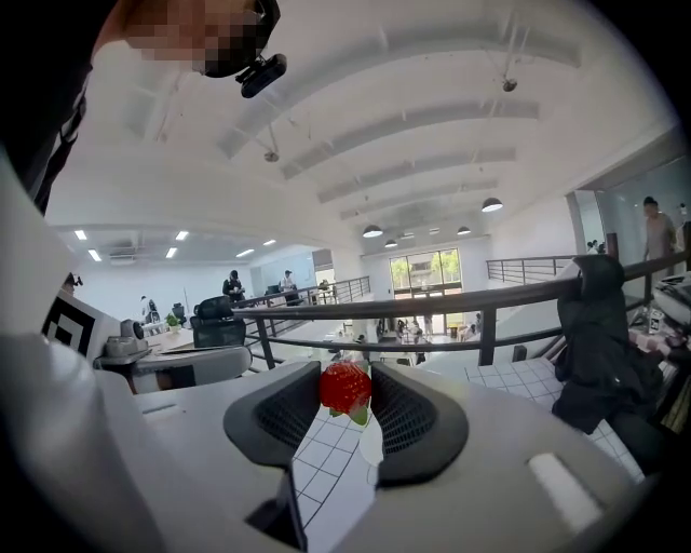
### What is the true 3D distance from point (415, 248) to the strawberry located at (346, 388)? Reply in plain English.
Approximately 6.24 metres.

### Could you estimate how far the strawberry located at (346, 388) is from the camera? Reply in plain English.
Roughly 0.09 metres.

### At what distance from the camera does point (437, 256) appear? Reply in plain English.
It's 5.39 metres away.

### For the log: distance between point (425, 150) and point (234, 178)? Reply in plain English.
Estimated: 3.94 metres.

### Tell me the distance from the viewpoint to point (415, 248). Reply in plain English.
Close to 5.65 metres.

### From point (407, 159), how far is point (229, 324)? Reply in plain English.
Around 4.44 metres.

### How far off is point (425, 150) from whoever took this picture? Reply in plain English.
I'd say 2.82 metres.

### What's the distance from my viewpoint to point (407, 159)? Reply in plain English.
That's 3.15 metres.

